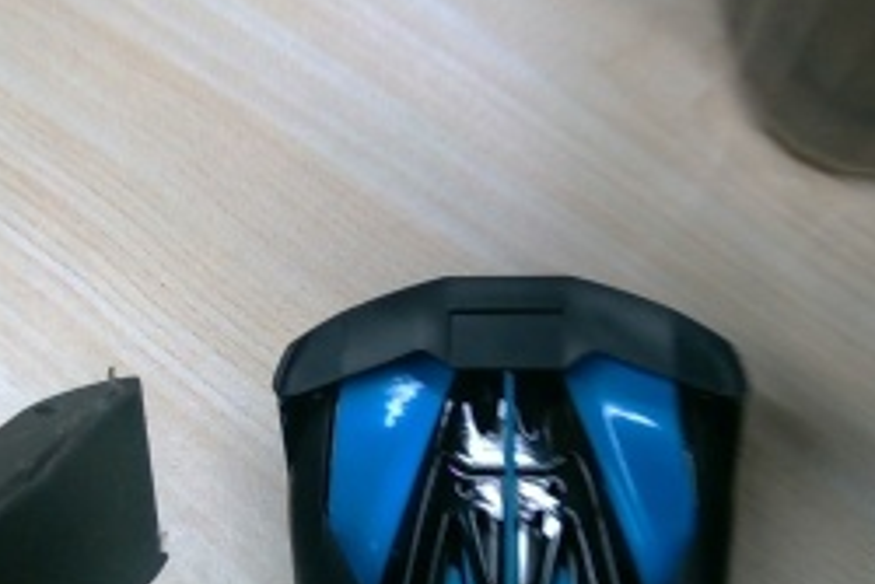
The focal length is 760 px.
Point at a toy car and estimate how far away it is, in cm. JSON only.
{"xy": [509, 410], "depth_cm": 9.1}
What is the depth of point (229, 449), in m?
0.14
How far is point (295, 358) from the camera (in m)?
0.10
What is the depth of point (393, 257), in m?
0.15
